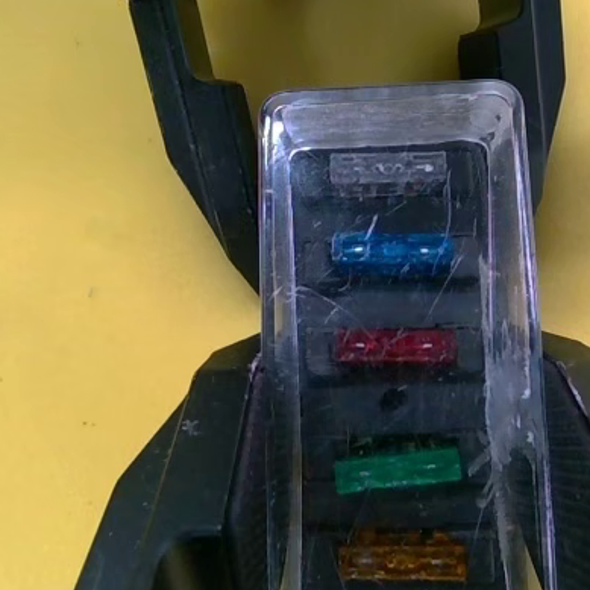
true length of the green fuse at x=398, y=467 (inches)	0.7
